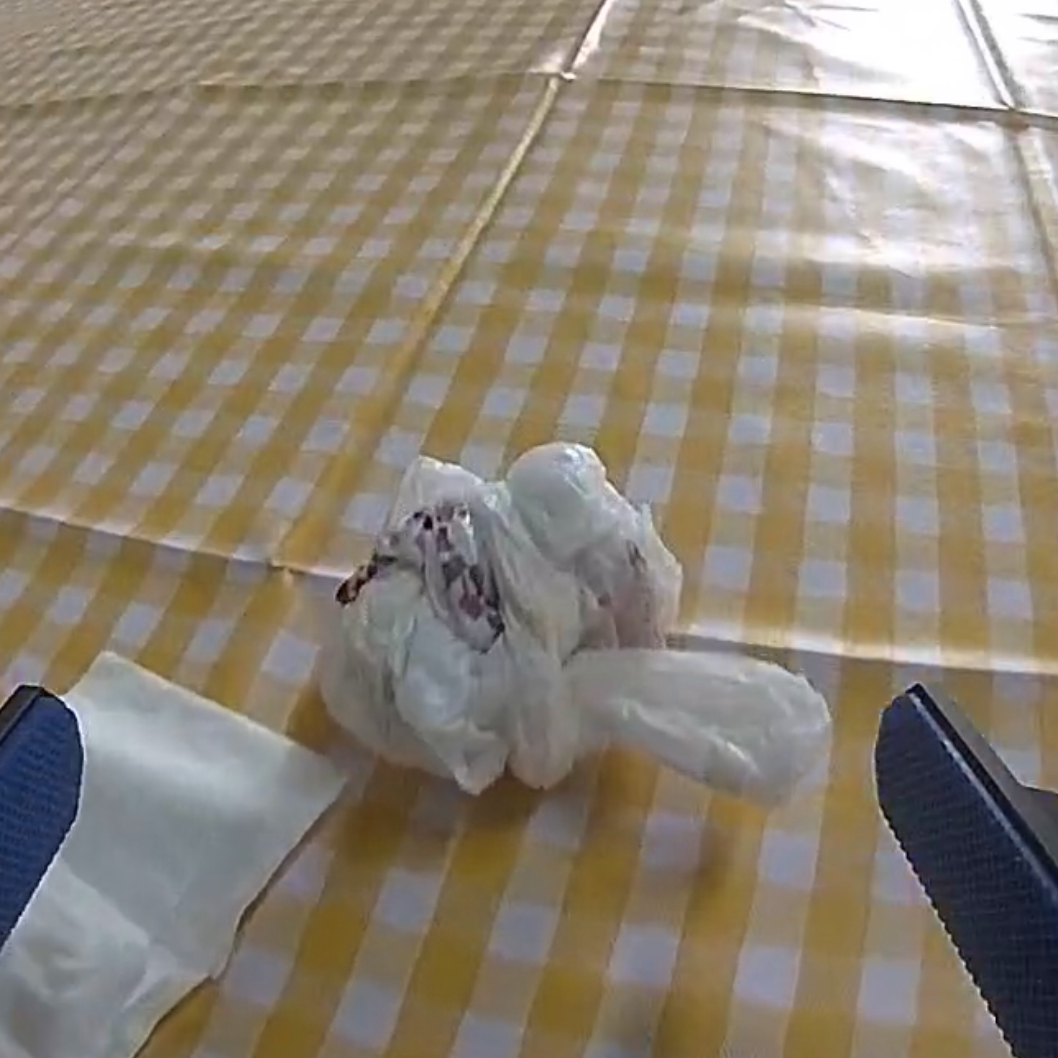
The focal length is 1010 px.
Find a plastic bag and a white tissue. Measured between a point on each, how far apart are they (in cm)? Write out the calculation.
Plastic bag: pixel (498, 638), depth ≈ 16.2 cm
White tissue: pixel (197, 800), depth ≈ 18.5 cm
Difference across the image ≈ 7.1 cm
Depth difference = 18.5 - 16.2 = 2.3 cm
Distance = √(difference across the image² + depth difference²) = √(7.1² + 2.3²) = 7.5 cm
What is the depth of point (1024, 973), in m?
0.07
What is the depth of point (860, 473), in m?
0.23
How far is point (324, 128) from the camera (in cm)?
41.6
